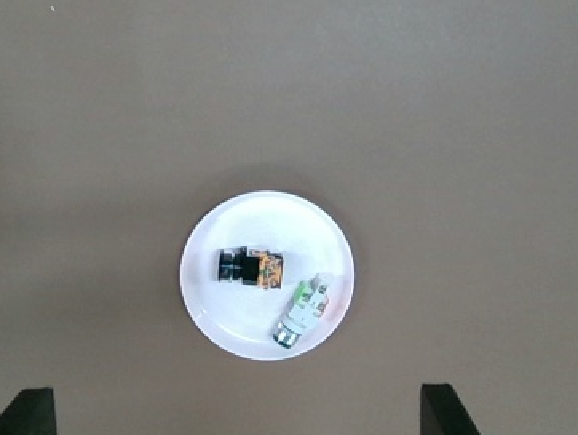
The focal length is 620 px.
Input: Camera distance of the spot at pixel (289, 275)?
Output: About 68 centimetres from the camera.
Input: What distance is there between the spot at pixel (24, 26) and the spot at pixel (67, 370)?
Output: Just about 37 centimetres.
Input: Find the depth of the spot at pixel (152, 323).
Output: Around 69 centimetres.
Input: Say the depth of the spot at pixel (24, 26).
Output: I'd say 62 centimetres.
Input: What's the depth to the spot at pixel (91, 96)?
Output: Roughly 64 centimetres.
